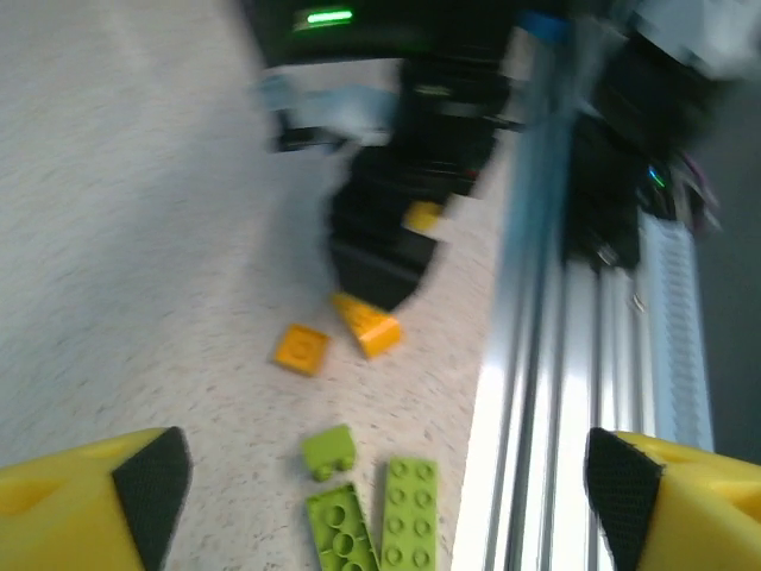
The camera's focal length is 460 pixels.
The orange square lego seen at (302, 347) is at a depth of 34.2 cm.
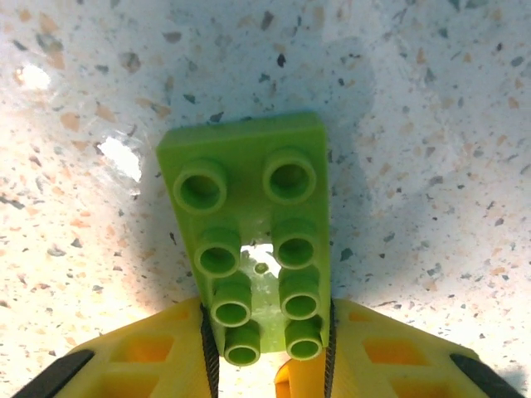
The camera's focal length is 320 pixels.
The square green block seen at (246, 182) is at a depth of 6.3 cm.
